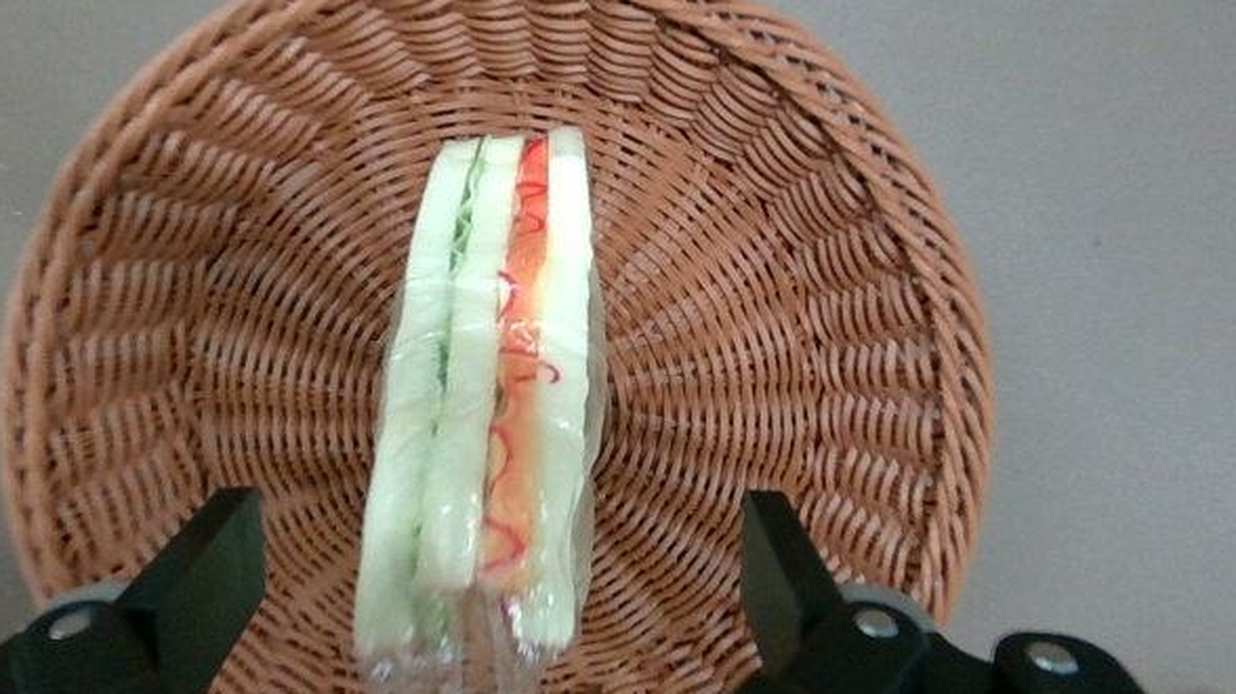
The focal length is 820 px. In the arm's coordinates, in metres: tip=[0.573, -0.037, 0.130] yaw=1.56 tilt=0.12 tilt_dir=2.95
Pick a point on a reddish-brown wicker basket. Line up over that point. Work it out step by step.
Reddish-brown wicker basket: at (816, 255)
Where the gripper would land: (513, 469)
Gap right in the picture: about 0.098 m
Gap up in the picture: about 0.042 m
Picture right, in the arm's axes = (cos(yaw), sin(yaw)) = (cos(1.56), sin(1.56)) = (0.011, 1.000)
Picture up, in the arm's axes = (-sin(yaw), cos(yaw)) = (-1.000, 0.011)
Move = gap right * picture right + gap up * picture up = 0.098 * (0.011, 1.000) + 0.042 * (-1.000, 0.011) = (-0.041, 0.098) m
Goal = tip + move = (0.573, -0.037) + (-0.041, 0.098) = (0.532, 0.061) m
Distance to move = sqrt((-0.041)^2 + 0.098^2) = 0.106 m
Lined up before moving (within 0.02 m)? 0.106 >= 0.02, so no
